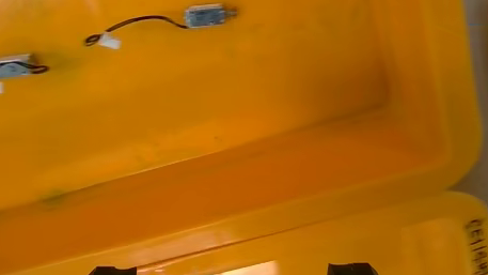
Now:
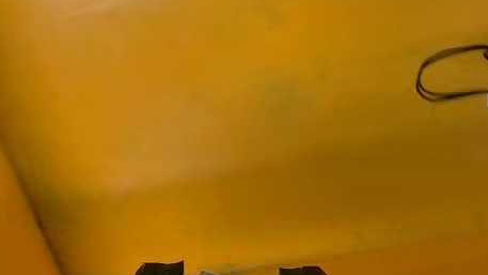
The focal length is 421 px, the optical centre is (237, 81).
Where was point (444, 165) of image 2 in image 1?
[183, 103]
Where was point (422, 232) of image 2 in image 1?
[182, 154]
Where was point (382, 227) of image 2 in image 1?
[154, 152]
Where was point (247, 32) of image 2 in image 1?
[31, 22]
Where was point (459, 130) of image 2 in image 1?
[185, 77]
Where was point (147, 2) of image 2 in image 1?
out of view
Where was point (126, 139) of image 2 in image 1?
out of view
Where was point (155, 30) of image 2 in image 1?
out of view
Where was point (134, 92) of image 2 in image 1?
out of view
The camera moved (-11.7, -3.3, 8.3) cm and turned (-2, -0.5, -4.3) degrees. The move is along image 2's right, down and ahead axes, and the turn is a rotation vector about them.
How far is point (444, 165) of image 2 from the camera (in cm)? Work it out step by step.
Same point in image 1: (183, 103)
Lens distortion: small
With the camera's turn undone = (183, 103) rotated by (2, 0.5, 4.3) degrees = (186, 84)
Disparity in x = 186 - 444 = -258 px
Pixels from centre = 186 - 237 = -51 px
Depth = (focal length * move right - pixels from centre * move ahead) / disparity = (421 * (-11.7) - (-51) * 8.3) / (-258) = (-4925.7 - (-423.3)) / (-258) = -4502.4 / (-258) = 17.5 cm
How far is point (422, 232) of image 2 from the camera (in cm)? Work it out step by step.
Same point in image 1: (182, 154)
Lens distortion: small
With the camera's turn undone = (182, 154) rotated by (2, 0.5, 4.3) degrees = (181, 135)
Disparity in x = 181 - 422 = -241 px
Pixels from centre = 181 - 237 = -56 px
Depth = (focal length * move right - pixels from centre * move ahead) / disparity = (421 * (-11.7) - (-56) * 8.3) / (-241) = (-4925.7 - (-464.8)) / (-241) = -4460.9 / (-241) = 18.5 cm
